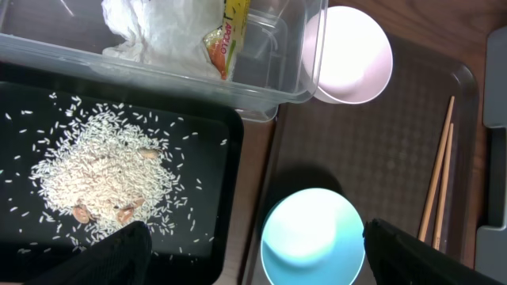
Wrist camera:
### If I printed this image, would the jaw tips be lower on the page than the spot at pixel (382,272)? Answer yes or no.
No

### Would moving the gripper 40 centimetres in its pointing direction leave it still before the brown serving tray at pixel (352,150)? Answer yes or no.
No

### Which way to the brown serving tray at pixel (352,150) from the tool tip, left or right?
right

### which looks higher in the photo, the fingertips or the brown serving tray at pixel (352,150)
The brown serving tray at pixel (352,150)

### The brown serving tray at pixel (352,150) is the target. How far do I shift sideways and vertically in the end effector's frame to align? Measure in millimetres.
131 right; 89 down

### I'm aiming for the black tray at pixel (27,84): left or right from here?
left

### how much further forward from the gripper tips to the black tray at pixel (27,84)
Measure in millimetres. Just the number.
194

